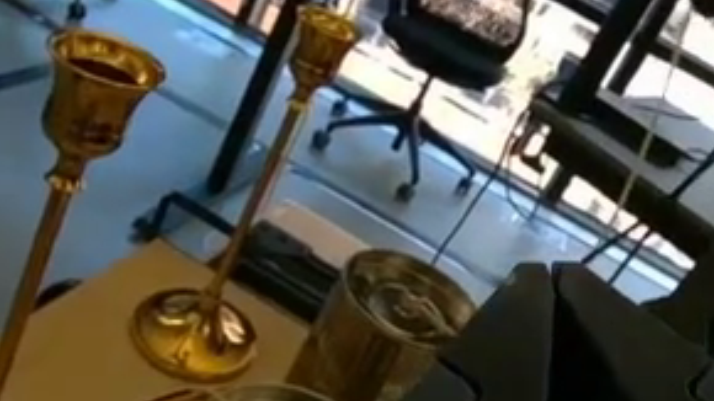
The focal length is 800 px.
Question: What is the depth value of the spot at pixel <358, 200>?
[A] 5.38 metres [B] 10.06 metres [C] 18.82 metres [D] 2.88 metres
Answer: D

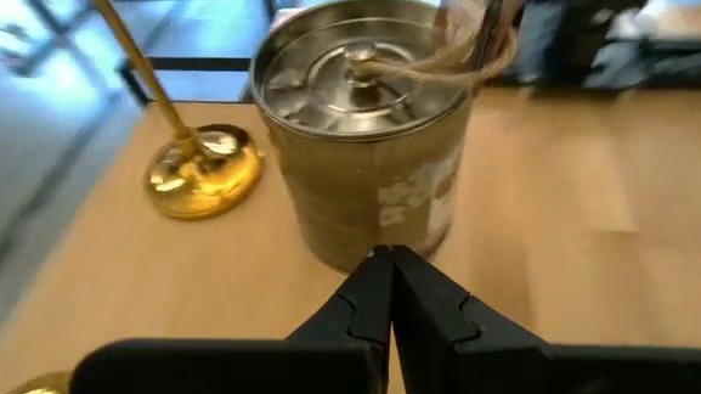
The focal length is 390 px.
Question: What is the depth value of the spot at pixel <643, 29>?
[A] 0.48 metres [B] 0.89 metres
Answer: A

